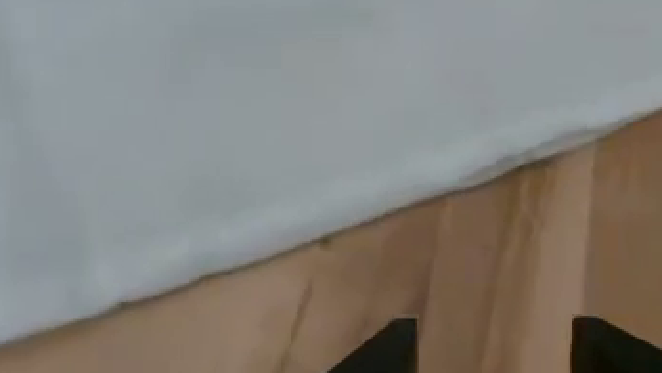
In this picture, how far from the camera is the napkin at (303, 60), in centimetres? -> 19.8 cm
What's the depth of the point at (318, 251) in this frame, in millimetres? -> 173 mm
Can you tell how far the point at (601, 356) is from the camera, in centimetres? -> 8.3 cm
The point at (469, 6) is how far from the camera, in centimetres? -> 20.6 cm
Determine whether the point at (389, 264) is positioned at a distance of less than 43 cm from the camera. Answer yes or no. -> Yes
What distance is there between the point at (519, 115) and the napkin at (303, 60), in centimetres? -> 6.9 cm
